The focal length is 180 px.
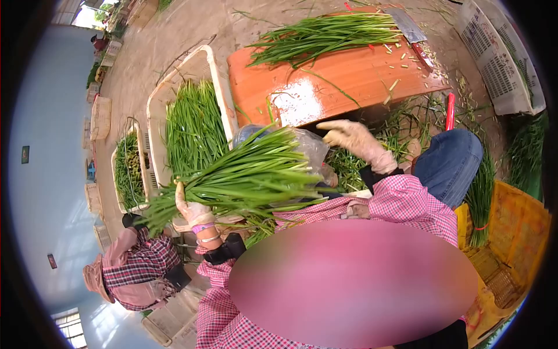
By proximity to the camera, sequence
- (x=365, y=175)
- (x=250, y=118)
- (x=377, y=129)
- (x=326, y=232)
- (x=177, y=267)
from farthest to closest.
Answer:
(x=177, y=267) > (x=377, y=129) > (x=250, y=118) > (x=365, y=175) > (x=326, y=232)

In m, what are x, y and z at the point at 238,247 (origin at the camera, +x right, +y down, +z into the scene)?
(-0.097, 0.169, 0.351)

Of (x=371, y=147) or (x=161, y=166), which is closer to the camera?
(x=371, y=147)

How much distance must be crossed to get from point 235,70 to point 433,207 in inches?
29.53

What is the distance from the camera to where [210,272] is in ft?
0.988

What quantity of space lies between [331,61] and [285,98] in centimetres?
19.4

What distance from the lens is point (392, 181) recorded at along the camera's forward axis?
0.302 m

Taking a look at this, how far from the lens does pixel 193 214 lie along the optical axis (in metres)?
0.340

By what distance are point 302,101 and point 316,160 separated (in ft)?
0.612

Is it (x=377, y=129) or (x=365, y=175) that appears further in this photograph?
(x=377, y=129)

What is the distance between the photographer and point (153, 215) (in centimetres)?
35.1

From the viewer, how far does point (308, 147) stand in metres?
0.501

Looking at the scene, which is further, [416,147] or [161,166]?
[161,166]

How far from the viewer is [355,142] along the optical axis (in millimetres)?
344

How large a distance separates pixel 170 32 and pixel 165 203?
5.909 feet

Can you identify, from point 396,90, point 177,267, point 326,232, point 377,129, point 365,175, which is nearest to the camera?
point 326,232

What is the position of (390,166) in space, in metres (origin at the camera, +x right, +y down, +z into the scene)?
(0.214, -0.005, 0.316)

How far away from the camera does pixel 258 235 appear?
72.9cm

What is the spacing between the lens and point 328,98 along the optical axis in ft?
1.614

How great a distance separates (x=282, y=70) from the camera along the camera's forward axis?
533 millimetres

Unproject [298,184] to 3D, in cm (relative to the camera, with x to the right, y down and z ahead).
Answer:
(3.3, 3.5, 39.6)

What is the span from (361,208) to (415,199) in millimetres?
147

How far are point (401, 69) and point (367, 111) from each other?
0.257m
